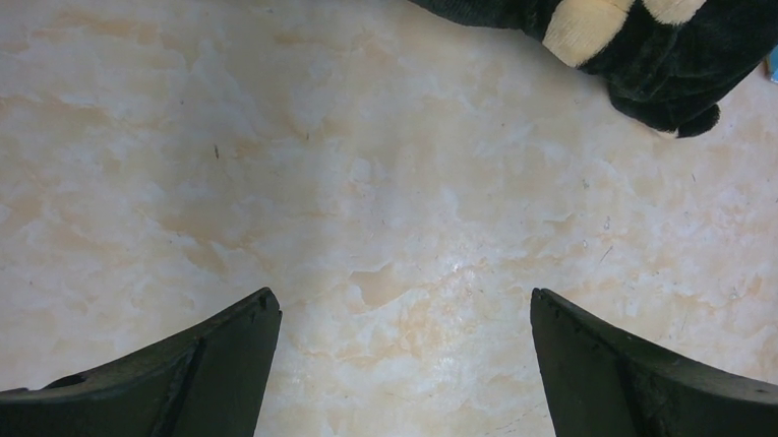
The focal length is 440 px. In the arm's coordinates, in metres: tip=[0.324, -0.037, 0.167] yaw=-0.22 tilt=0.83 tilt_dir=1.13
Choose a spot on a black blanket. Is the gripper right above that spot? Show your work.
Black blanket: at (657, 51)
Where the gripper would land: (351, 258)
Gap right in the picture ≈ 0.163 m
Gap up in the picture ≈ 0.122 m
Picture right, in the arm's axes = (cos(yaw), sin(yaw)) = (cos(-0.22), sin(-0.22)) = (0.976, -0.218)
Picture up, in the arm's axes = (-sin(yaw), cos(yaw)) = (0.218, 0.976)
Move = gap right × picture right + gap up × picture up = 0.163 × (0.976, -0.218) + 0.122 × (0.218, 0.976) = (0.186, 0.084) m
New position = tip + move = (0.324, -0.037) + (0.186, 0.084) = (0.510, 0.047) m
Distance to move = √(0.186² + 0.084²) = 0.204 m
Lined up (within 0.02 m)? 0.204 ≥ 0.02, so no
